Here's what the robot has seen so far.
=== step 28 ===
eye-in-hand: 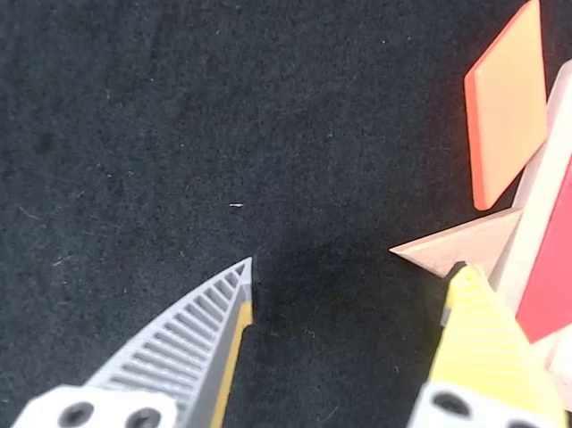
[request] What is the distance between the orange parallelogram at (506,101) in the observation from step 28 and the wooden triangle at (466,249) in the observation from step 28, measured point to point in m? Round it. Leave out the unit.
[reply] 0.05
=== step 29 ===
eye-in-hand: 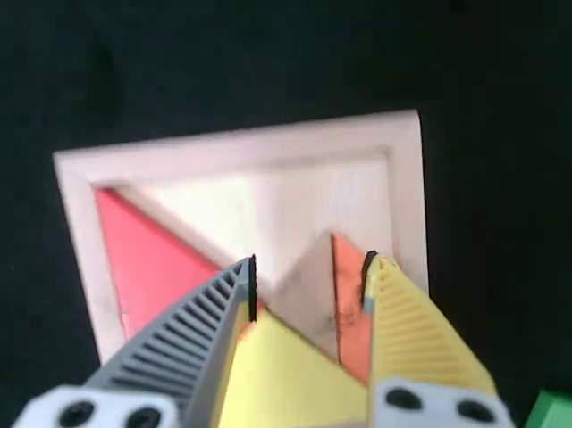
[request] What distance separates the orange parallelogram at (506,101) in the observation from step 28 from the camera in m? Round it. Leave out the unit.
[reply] 0.14
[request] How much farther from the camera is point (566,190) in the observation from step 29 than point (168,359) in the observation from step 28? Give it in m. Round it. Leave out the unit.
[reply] 0.06
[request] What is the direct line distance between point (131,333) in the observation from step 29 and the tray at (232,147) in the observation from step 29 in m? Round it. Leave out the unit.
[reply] 0.07
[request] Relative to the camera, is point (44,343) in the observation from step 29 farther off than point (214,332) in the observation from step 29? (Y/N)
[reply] Y
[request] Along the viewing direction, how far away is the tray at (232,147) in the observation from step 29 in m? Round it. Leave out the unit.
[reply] 0.13
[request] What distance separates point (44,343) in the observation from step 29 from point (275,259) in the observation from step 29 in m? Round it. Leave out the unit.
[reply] 0.09
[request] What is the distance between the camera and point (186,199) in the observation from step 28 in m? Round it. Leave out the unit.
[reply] 0.14
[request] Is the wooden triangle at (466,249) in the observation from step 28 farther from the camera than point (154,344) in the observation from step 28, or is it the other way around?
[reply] wooden triangle at (466,249) in the observation from step 28
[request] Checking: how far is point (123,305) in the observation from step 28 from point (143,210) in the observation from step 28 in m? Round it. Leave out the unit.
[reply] 0.03
